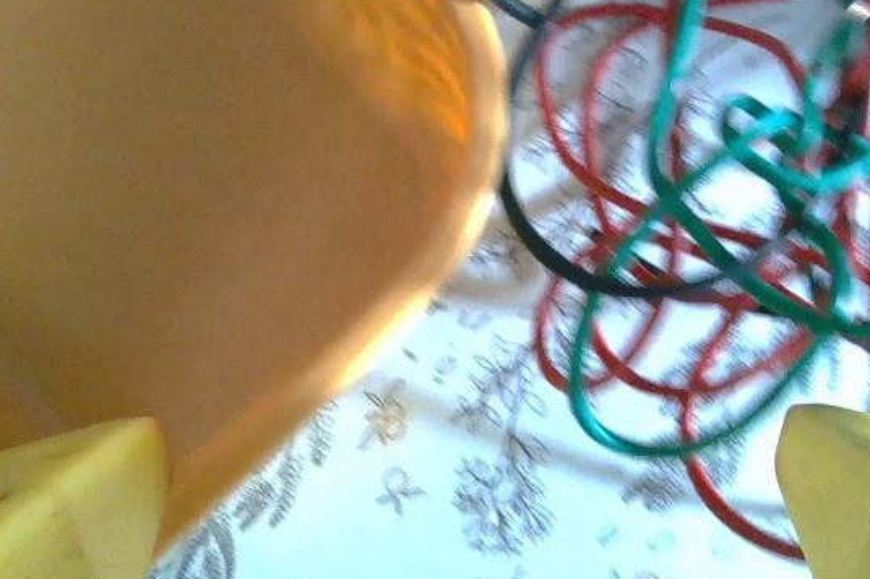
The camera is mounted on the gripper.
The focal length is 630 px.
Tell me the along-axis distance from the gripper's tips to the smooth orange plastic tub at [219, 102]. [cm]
It's 11.1 centimeters.

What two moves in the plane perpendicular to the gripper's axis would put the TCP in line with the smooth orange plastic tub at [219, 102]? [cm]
Move the gripper 7.2 centimeters left and 2.0 centimeters up.

